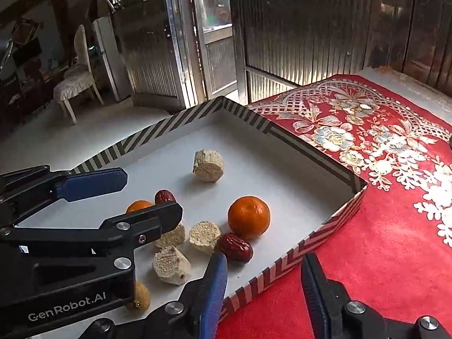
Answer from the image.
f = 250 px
**To move the view from the mandarin located at (x=249, y=216) over to the round brown fruit located at (x=141, y=294), should the camera pan right or left?**
Left

**Suppose the arm on whichever side of the frame is closer handles the red floral cloth located at (x=427, y=243). Is that the left-side arm?**
No

**An arrow drawn on the photo from the round brown fruit located at (x=141, y=294) to the mandarin located at (x=249, y=216) points which way horizontally, left or right?**
Right

